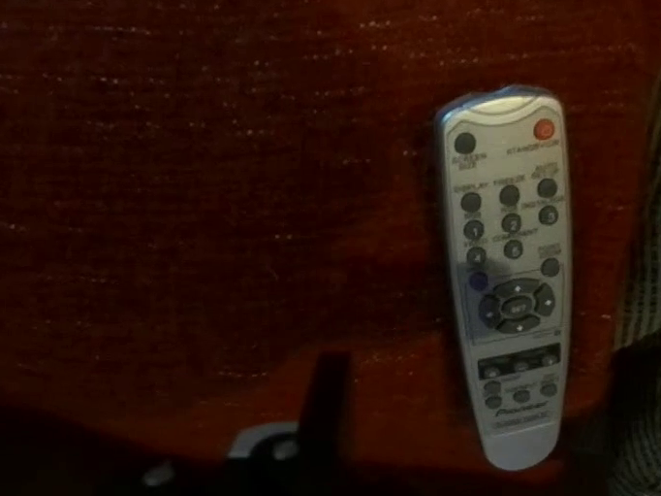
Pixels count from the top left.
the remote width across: 5 cm
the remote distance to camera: 24 cm
